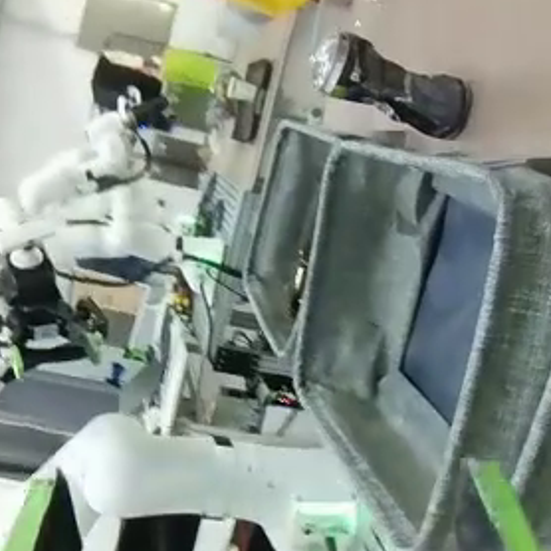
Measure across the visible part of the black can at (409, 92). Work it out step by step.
Actual size ≈ 14.3 cm
Edges: (314, 54), (468, 116)
Size in pixels = √((468 − 314)² + (116 − 54)²) = 166 px
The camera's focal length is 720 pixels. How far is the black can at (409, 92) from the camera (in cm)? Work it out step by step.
Depth = focal length × actual size ÷ size in pixels = 720 × 14.3 ÷ 166 = 62.0 cm
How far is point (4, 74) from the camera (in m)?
5.58
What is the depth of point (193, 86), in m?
5.68
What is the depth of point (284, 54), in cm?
223.1
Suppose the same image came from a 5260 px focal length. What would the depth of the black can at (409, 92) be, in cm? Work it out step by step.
Depth = focal length × actual size ÷ size in pixels = 5260 × 14.3 ÷ 166 = 453.1 cm
